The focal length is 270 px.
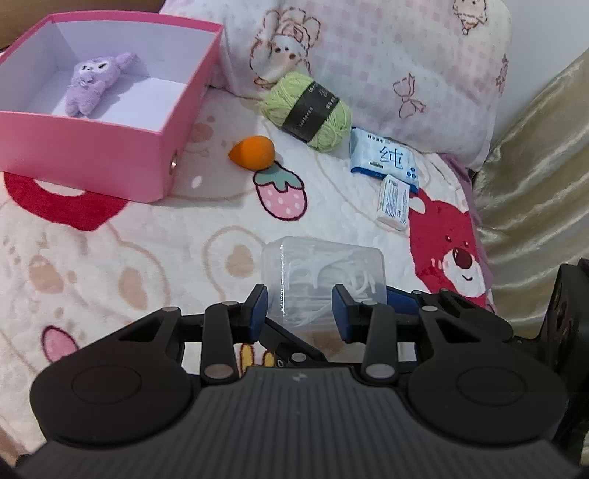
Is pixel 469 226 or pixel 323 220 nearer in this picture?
pixel 323 220

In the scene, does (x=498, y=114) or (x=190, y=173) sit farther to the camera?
(x=498, y=114)

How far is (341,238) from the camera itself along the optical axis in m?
0.322

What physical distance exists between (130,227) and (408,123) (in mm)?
431

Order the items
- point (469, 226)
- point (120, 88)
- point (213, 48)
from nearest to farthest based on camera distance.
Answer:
point (213, 48) < point (120, 88) < point (469, 226)

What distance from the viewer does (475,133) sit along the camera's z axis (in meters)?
0.425

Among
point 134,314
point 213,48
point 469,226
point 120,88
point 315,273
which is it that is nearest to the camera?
point 315,273

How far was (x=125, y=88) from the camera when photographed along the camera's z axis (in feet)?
0.961

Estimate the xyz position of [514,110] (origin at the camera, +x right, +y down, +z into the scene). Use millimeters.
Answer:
(667, -363, 592)

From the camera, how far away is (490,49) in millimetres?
330

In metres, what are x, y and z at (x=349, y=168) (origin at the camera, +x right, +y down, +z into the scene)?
(0.074, -0.085, 0.381)

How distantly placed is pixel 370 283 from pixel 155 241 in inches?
7.66

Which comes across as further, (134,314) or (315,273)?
(134,314)

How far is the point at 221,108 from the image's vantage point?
0.342 meters

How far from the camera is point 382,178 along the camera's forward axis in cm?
39.6

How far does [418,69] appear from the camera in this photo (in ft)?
1.191

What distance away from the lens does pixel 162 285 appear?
221 mm

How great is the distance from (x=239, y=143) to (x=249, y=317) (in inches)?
9.51

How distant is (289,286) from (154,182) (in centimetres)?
15.6

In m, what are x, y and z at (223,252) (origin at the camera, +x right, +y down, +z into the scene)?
(-0.072, 0.024, 0.260)

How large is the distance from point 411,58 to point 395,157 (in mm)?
172

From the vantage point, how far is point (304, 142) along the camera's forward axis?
368 mm

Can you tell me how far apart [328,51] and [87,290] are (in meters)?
0.418
